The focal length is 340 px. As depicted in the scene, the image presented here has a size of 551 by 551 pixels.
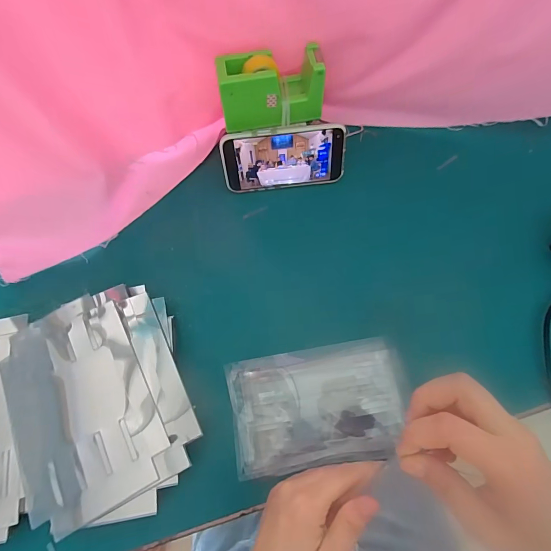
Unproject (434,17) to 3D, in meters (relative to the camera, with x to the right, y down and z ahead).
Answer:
(0.188, -0.306, 0.399)

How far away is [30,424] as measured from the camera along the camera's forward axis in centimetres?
34.1

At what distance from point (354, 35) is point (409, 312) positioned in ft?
1.234

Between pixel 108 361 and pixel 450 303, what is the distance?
429 mm

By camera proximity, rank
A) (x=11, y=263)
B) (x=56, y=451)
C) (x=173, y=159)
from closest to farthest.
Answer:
(x=56, y=451), (x=11, y=263), (x=173, y=159)

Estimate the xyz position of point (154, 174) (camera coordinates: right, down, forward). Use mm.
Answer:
(-172, -143, 477)

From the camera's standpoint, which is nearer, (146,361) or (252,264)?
(146,361)

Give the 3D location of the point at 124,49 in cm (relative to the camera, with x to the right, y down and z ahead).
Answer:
(-17.3, -25.9, 38.5)

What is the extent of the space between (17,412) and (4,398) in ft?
0.080

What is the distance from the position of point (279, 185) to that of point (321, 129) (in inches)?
3.66

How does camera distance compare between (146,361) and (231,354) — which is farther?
(231,354)

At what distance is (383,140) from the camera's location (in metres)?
0.504

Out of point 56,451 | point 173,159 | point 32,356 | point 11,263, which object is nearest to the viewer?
point 56,451

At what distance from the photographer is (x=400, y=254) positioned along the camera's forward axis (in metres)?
0.501

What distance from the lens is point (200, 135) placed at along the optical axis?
51.3 centimetres

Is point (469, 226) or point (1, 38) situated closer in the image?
point (1, 38)

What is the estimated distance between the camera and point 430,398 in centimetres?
20.9

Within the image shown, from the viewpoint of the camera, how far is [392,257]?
50.6 centimetres

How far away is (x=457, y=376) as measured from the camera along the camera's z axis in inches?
8.11

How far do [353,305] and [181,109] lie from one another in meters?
0.374

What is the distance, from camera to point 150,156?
47.7 centimetres

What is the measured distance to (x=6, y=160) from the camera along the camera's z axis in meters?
0.390

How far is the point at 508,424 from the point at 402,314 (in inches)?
12.07
